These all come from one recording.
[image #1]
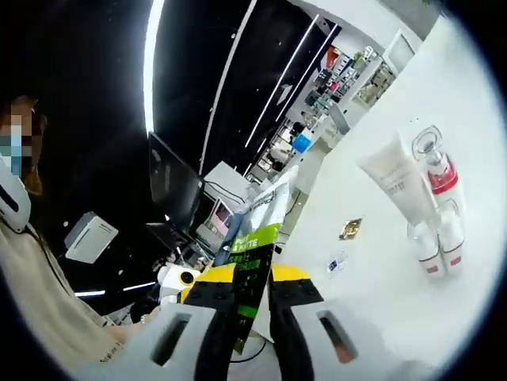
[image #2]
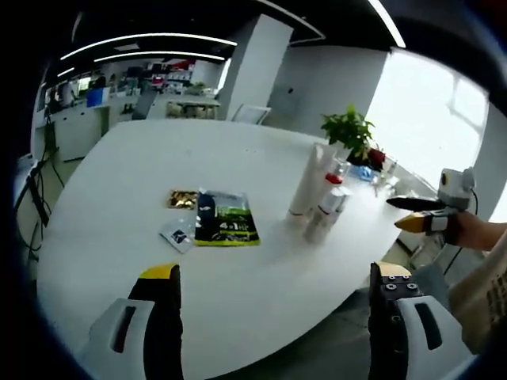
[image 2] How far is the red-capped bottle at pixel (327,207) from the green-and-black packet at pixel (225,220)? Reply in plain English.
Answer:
roughly 19.4 cm
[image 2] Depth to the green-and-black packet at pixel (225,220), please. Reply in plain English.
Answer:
Close to 31.9 cm.
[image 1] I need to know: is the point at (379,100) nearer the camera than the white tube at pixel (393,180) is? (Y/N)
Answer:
N
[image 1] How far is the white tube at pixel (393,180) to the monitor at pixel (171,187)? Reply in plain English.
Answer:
Looks like 80.0 cm.
